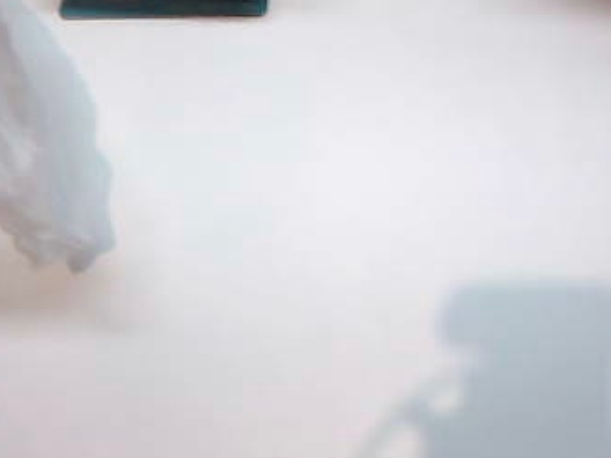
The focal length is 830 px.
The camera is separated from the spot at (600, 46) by 17.6 in.
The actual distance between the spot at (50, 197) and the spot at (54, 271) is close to 3.5 in.
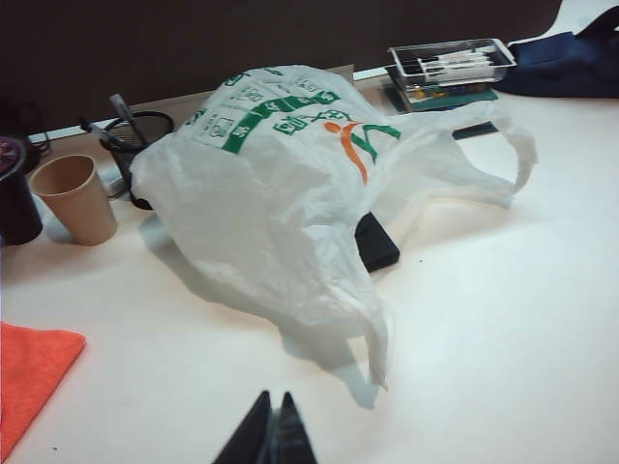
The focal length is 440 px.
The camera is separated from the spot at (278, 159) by 15.7 in.
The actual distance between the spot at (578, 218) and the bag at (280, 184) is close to 15.0 in.
